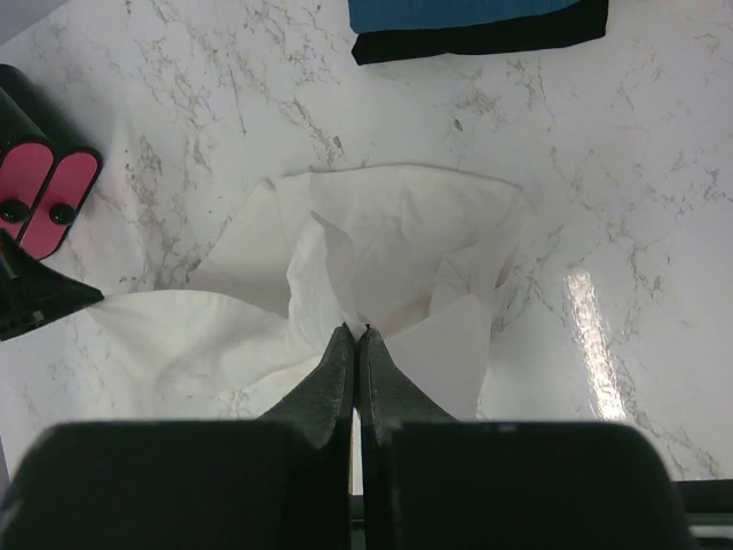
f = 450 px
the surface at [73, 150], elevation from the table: 5 cm
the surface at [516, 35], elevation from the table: 2 cm
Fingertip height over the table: 31 cm
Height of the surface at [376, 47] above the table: 3 cm
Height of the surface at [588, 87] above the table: 0 cm
